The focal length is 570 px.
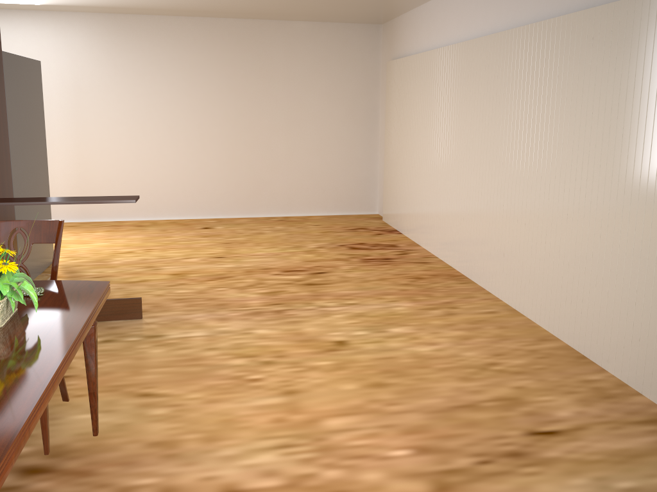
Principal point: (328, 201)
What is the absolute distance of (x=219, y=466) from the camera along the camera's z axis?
7.26 ft

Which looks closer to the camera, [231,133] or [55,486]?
[55,486]

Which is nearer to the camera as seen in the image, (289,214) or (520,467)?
(520,467)

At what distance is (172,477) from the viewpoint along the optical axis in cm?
214

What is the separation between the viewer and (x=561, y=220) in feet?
11.3

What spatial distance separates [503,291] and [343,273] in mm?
1326

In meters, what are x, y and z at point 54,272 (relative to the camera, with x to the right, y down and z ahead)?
(-1.05, 0.28, 2.17)

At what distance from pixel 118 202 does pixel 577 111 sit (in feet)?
9.18

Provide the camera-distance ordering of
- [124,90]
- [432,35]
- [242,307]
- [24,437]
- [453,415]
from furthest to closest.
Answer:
[124,90], [432,35], [242,307], [453,415], [24,437]

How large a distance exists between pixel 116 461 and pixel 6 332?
0.95 m

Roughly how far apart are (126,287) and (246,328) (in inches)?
52.1

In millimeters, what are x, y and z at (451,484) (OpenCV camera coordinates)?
(459, 1063, 2120)

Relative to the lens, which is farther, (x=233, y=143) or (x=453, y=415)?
(x=233, y=143)

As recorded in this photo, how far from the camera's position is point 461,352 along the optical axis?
3.27m

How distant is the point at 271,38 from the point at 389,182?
2299 millimetres

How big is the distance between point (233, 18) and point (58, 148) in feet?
8.48

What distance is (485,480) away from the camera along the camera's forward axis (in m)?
2.14

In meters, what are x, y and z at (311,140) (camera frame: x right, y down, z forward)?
(-0.22, -0.77, 7.28)

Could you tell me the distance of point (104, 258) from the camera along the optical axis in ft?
17.1

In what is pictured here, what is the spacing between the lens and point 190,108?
6928 millimetres

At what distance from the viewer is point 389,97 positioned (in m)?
6.74

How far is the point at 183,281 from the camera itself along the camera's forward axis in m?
4.55

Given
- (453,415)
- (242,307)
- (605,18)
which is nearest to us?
(453,415)
